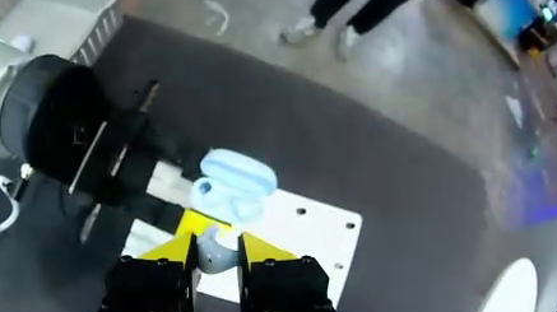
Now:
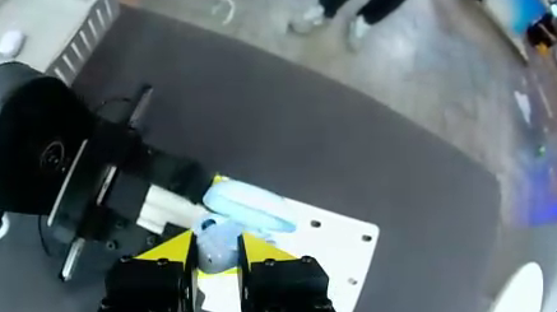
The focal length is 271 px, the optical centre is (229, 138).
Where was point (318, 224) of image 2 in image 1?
[303, 211]
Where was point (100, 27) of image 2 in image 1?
[105, 35]
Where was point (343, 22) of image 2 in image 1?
[333, 32]
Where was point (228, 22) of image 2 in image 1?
[222, 32]
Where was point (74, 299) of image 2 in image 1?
[78, 285]
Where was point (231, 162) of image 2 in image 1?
hidden
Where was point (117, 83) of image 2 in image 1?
[122, 86]
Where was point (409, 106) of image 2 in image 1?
[399, 112]
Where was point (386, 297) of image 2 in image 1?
[373, 284]
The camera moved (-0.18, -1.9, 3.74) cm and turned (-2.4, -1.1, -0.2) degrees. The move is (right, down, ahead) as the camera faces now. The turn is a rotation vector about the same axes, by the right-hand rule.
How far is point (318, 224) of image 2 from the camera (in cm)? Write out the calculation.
In image 1: (303, 211)
Lens distortion: too large to triangulate
Estimated depth ≈ 30.0 cm
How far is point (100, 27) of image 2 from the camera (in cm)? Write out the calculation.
In image 1: (105, 35)
Lens distortion: too large to triangulate
Estimated depth ≈ 32.7 cm
